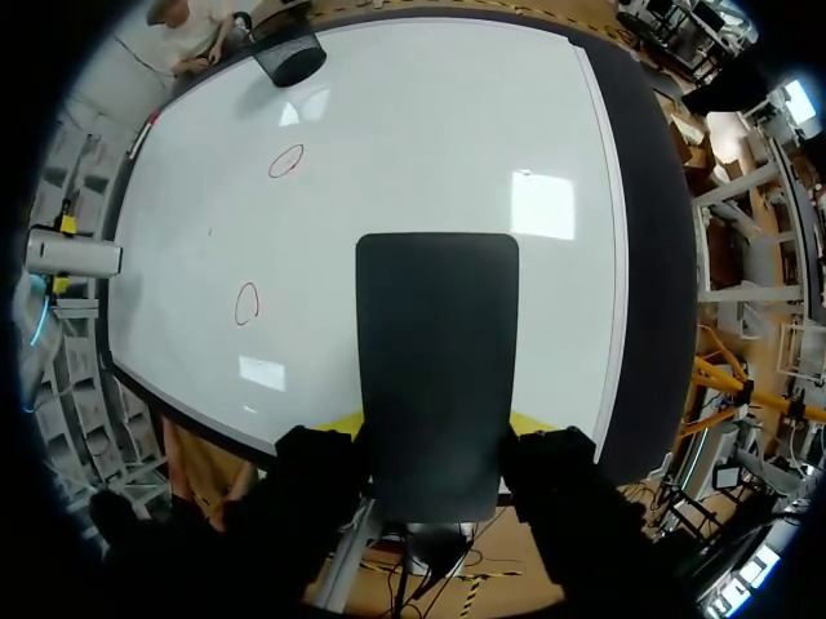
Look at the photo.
The real-world width of the dark eraser is close to 0.049 metres.
Along the camera's viewing axis, the dark eraser is 0.083 metres out.
